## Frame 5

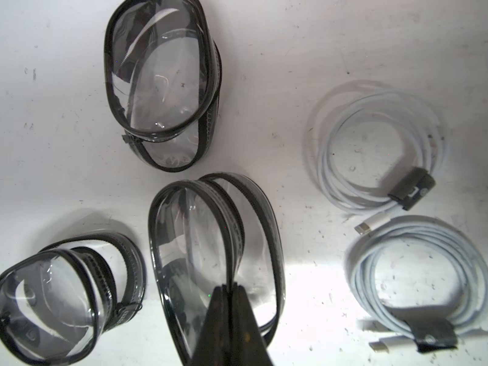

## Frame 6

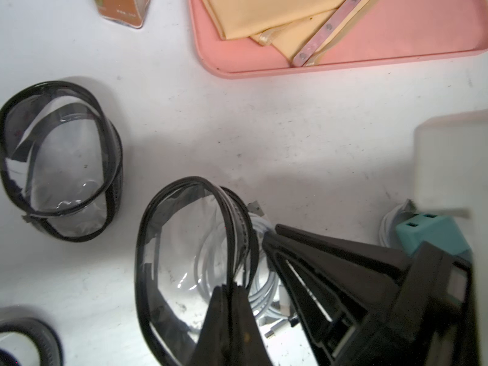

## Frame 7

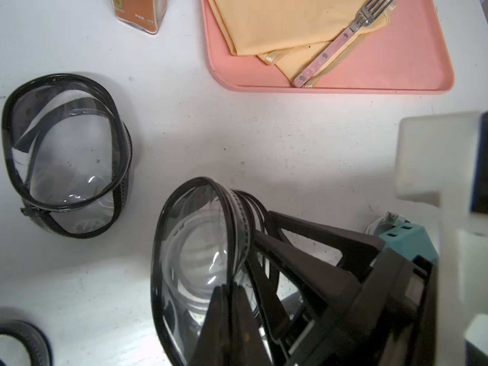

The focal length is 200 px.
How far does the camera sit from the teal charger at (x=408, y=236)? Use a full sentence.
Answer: The camera's distance to the teal charger at (x=408, y=236) comes out to 22.8 cm.
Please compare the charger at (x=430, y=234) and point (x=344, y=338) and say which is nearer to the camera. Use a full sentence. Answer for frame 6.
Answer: Of the charger at (x=430, y=234) and point (x=344, y=338), the one in front from the camera's view is point (x=344, y=338).
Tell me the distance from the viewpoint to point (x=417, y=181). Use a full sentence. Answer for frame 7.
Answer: Along the camera's viewing axis, point (x=417, y=181) is 8.0 cm out.
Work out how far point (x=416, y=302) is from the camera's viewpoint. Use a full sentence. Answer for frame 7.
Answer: In camera coordinates, point (x=416, y=302) has a depth of 10.2 cm.
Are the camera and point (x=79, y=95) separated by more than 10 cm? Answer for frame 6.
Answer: Yes.
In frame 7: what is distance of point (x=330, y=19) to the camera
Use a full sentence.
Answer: From where the picture was taken, point (x=330, y=19) is about 27.3 cm away.
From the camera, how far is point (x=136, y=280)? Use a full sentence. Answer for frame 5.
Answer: The estimated depth of point (x=136, y=280) from the camera is 15.2 cm.
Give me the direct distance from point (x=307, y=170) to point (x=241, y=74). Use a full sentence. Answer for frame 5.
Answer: Point (x=307, y=170) and point (x=241, y=74) sit about 8.3 cm from each other.
